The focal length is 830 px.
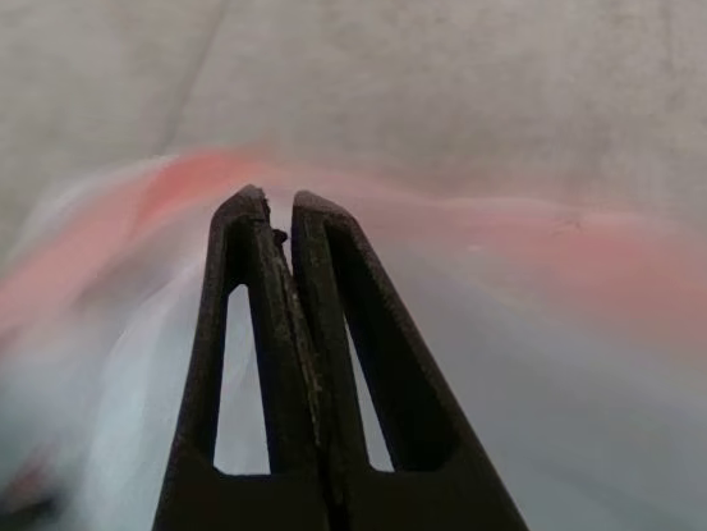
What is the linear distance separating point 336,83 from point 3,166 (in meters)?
0.234

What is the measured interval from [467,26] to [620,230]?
0.124 m

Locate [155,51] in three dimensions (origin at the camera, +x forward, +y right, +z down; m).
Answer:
(0.471, -0.118, -0.126)

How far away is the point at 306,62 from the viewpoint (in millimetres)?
447

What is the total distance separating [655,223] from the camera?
412 mm

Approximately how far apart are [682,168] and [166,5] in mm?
283

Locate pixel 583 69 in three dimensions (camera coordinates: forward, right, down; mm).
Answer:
(409, 106, -93)

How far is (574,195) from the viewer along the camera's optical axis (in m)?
0.420

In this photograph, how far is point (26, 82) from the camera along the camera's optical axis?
0.500m

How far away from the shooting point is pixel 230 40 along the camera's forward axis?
0.457 m

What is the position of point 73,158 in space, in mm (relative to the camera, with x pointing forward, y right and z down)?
(500, -178, -68)

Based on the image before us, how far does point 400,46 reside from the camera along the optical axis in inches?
17.00

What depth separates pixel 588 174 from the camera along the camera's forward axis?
41.7 centimetres

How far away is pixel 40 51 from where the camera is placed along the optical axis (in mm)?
492

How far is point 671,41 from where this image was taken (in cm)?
39.7

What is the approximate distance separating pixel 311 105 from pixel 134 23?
0.395 feet
